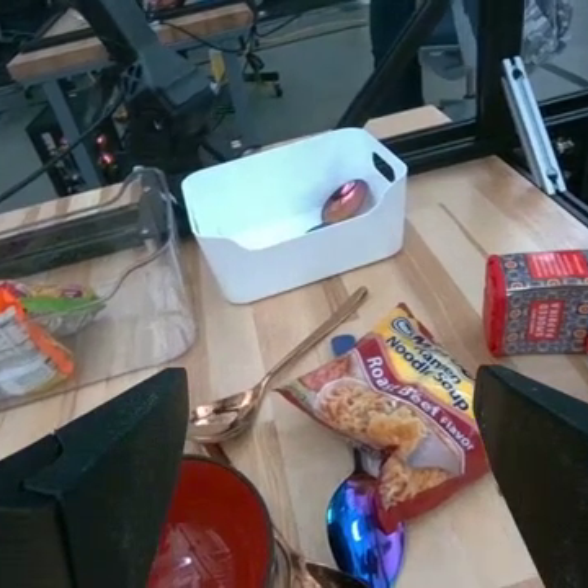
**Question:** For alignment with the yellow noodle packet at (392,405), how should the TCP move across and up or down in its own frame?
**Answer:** 4.8 cm right, 10.9 cm down

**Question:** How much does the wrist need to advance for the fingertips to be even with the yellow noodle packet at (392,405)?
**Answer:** roughly 17.3 cm

